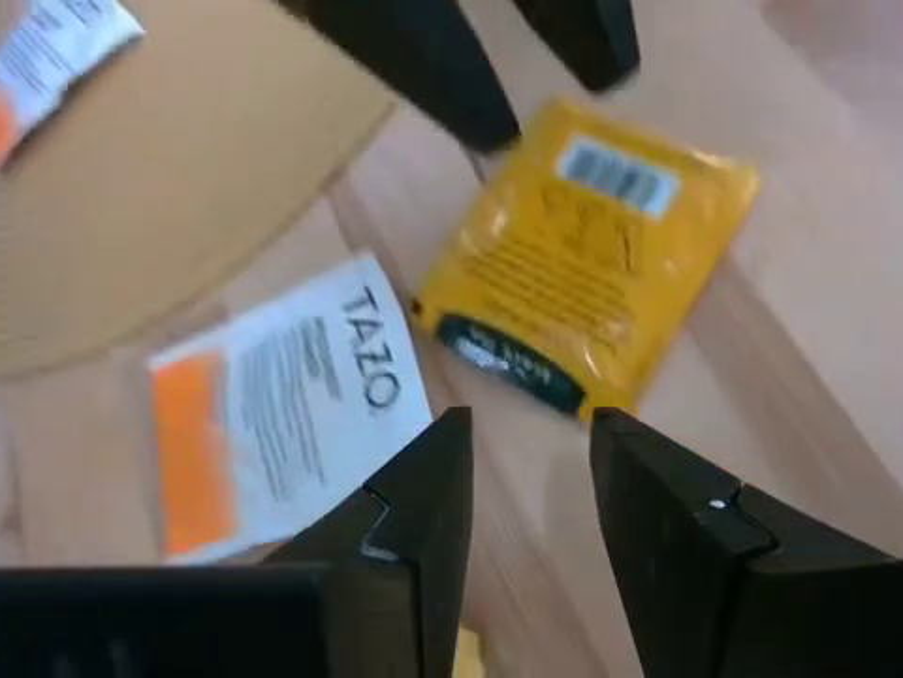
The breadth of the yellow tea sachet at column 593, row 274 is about 6 cm.
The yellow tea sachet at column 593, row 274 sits 15 cm from the camera.
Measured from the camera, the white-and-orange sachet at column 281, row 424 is 17 cm away.
